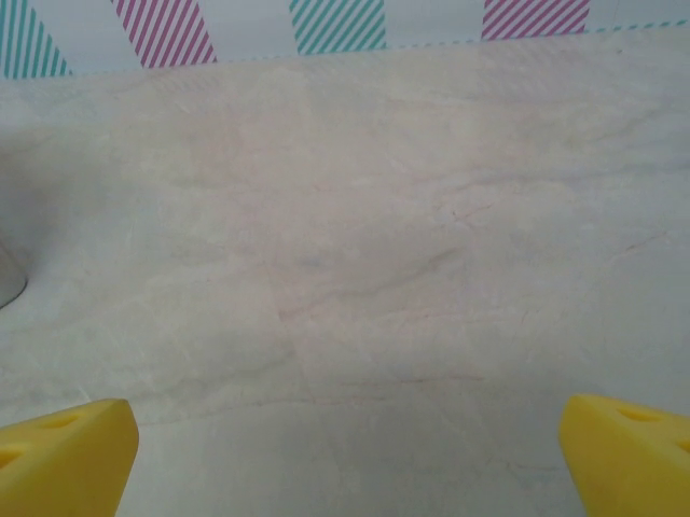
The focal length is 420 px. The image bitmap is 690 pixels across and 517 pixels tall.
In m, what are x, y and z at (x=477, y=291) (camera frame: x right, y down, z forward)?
(0.065, 0.015, 0.200)

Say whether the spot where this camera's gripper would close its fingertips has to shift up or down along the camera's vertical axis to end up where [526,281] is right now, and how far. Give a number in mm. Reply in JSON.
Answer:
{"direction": "up", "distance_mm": 25}

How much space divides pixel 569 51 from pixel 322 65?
0.666 ft

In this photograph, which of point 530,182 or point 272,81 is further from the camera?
point 272,81

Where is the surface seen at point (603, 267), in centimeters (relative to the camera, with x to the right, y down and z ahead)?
(12.4, 0.4, 19.8)

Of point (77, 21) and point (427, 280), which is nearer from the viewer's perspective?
point (427, 280)

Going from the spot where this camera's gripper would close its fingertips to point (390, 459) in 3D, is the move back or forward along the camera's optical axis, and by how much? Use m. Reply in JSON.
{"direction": "forward", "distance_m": 0.064}

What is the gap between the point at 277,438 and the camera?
16.7 centimetres

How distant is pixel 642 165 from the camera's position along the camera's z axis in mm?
240

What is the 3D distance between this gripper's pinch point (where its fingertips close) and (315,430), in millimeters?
82

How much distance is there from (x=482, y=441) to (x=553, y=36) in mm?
349

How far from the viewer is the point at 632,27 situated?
0.364m

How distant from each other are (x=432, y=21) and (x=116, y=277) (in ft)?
1.122

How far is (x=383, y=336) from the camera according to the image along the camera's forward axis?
191 millimetres

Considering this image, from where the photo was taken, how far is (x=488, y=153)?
264mm

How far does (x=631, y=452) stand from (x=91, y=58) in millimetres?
554

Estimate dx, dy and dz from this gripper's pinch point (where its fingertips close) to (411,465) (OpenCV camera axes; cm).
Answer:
(2.5, 4.0, 6.1)

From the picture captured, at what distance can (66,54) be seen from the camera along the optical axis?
451mm

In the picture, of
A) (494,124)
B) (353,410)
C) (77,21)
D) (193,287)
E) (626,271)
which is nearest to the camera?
(353,410)

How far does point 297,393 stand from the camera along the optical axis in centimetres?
17.8

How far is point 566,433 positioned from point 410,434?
3.07 inches

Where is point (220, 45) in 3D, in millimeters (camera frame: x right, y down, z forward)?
(-120, -216, 423)

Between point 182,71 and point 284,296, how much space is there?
0.307 meters

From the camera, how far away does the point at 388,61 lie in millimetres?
364

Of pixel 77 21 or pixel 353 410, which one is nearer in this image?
pixel 353 410

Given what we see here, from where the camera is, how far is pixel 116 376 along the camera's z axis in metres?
0.195

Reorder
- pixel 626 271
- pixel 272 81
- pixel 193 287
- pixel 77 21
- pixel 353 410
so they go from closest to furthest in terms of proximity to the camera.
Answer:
pixel 353 410 < pixel 626 271 < pixel 193 287 < pixel 272 81 < pixel 77 21
